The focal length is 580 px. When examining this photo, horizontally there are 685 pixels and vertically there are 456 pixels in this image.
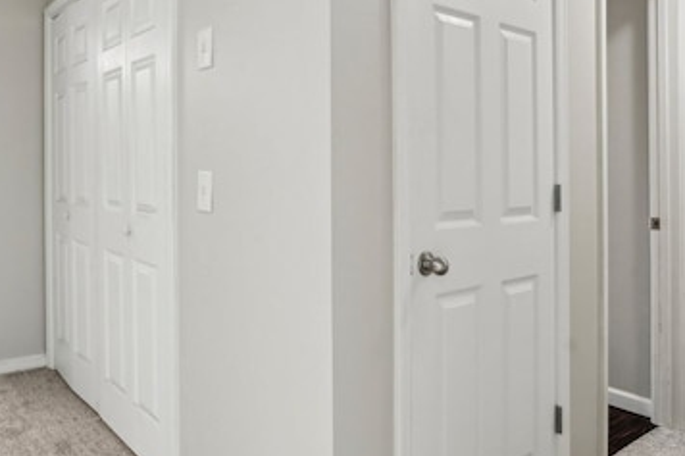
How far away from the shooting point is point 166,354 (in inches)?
83.6

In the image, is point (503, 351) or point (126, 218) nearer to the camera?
point (503, 351)

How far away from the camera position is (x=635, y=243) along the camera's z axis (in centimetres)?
321

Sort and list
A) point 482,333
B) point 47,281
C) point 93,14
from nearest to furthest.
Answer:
point 482,333, point 93,14, point 47,281

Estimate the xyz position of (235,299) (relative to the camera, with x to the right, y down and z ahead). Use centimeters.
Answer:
(-33, 21, 173)

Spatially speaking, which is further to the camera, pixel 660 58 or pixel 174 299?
pixel 660 58

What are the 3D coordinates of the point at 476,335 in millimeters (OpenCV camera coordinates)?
(370, 305, 1803)

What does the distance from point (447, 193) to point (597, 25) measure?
106 cm

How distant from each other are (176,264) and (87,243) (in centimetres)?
105

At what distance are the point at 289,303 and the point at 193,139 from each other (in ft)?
2.28

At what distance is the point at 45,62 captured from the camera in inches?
125

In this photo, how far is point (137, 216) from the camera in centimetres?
231

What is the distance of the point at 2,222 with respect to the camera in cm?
314

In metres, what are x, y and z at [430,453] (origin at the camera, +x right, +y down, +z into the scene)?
(0.22, 0.60, 1.68)

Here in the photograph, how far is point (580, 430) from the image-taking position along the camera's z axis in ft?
7.49

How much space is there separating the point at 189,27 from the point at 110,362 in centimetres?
157

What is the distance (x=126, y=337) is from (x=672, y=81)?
8.88ft

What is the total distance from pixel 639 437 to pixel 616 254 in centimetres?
87

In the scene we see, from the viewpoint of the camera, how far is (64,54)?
2978 millimetres

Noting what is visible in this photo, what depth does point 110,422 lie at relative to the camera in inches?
103

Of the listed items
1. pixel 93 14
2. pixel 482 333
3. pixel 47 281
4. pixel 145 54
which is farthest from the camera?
pixel 47 281

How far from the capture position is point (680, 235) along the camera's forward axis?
116 inches
